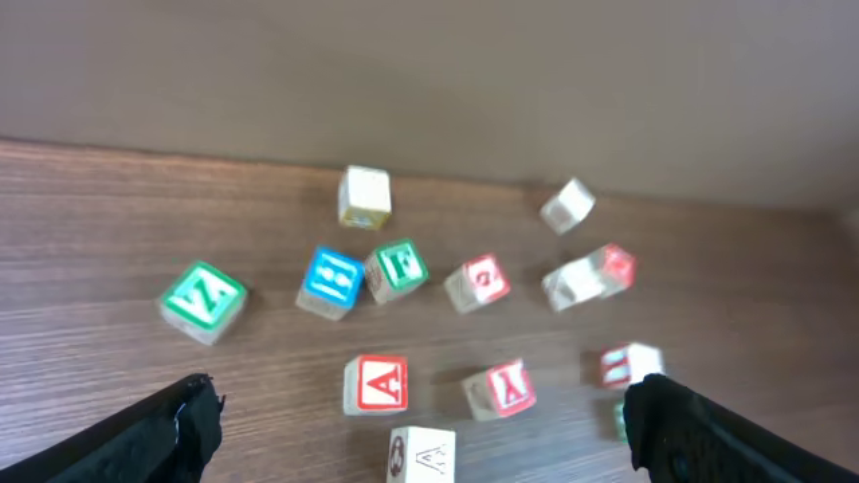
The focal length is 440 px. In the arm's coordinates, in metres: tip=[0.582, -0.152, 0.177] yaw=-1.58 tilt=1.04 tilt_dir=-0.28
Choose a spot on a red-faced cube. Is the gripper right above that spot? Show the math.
Red-faced cube: at (499, 391)
Going straight down, the gripper lands at: (294, 453)
Gap right in the picture ≈ 0.119 m
Gap up in the picture ≈ 0.038 m
Picture right, in the arm's axes = (cos(yaw), sin(yaw)) = (cos(-1.58), sin(-1.58)) = (-0.009, -1.000)
Picture up, in the arm's axes = (-sin(yaw), cos(yaw)) = (1.000, -0.009)
Move = gap right × picture right + gap up × picture up = 0.119 × (-0.009, -1.000) + 0.038 × (1.000, -0.009) = (0.037, -0.119) m
New position = tip + move = (0.582, -0.152) + (0.037, -0.119) = (0.619, -0.271) m
Distance to move = √(0.037² + (-0.119)²) = 0.125 m
Lined up (within 0.02 m)? 0.125 ≥ 0.02, so no
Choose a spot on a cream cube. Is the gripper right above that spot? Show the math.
Cream cube: at (565, 209)
Going straight down, the gripper lands at: (294, 453)
Gap right in the picture ≈ 0.200 m
Gap up in the picture ≈ 0.201 m
Picture right, in the arm's axes = (cos(yaw), sin(yaw)) = (cos(-1.58), sin(-1.58)) = (-0.009, -1.000)
Picture up, in the arm's axes = (-sin(yaw), cos(yaw)) = (1.000, -0.009)
Move = gap right × picture right + gap up × picture up = 0.200 × (-0.009, -1.000) + 0.201 × (1.000, -0.009) = (0.199, -0.202) m
New position = tip + move = (0.582, -0.152) + (0.199, -0.202) = (0.781, -0.354) m
Distance to move = √(0.199² + (-0.202)²) = 0.284 m
Lined up (within 0.02 m)? 0.284 ≥ 0.02, so no
